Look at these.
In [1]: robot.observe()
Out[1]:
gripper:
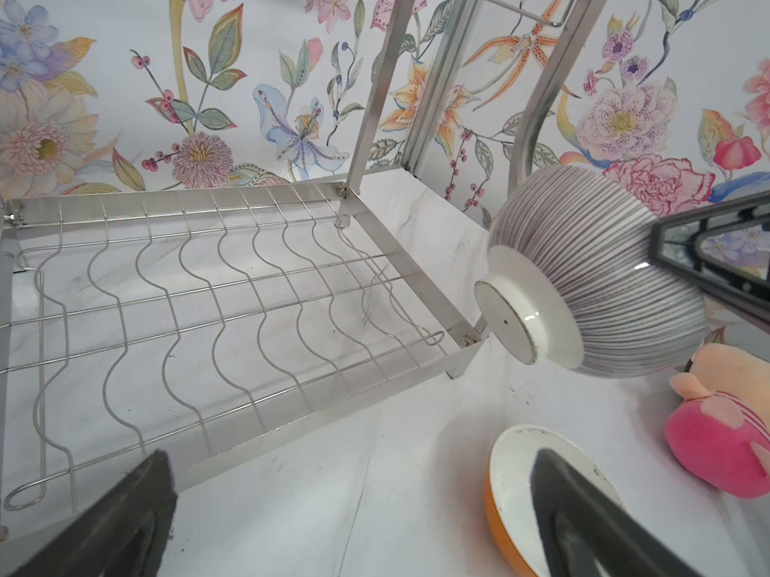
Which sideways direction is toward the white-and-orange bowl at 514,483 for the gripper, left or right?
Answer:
Right
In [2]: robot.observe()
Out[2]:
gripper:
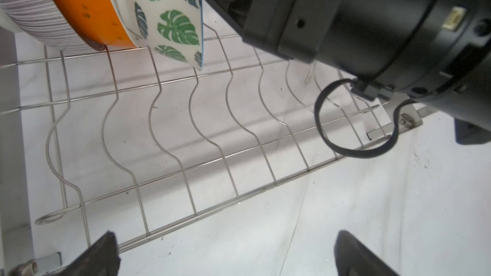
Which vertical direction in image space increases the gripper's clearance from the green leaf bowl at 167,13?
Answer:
Down
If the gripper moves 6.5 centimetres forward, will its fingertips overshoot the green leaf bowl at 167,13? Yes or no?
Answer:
No
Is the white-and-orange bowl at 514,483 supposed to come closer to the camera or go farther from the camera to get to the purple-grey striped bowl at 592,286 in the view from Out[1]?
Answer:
Closer
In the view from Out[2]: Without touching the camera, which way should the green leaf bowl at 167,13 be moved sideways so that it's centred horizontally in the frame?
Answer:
Right
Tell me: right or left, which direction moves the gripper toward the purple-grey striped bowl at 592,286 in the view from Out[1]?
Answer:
Right
